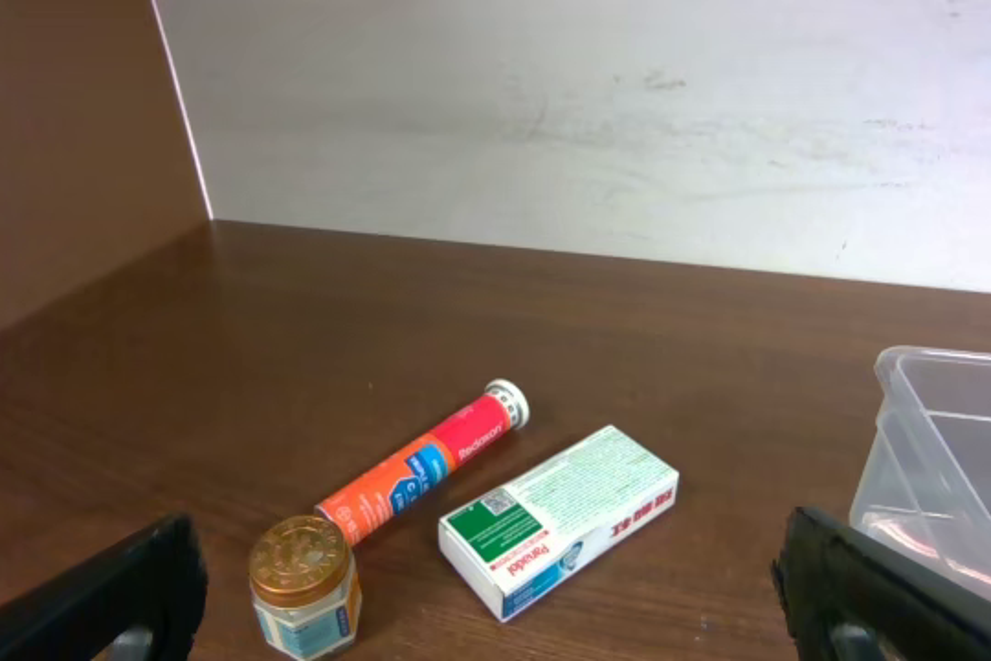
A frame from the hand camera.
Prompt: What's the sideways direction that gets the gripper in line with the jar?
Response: Left

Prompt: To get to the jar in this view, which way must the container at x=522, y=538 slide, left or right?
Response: Left

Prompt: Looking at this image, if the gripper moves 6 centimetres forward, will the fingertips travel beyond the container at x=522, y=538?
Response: No

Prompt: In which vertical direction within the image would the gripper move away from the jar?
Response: Up

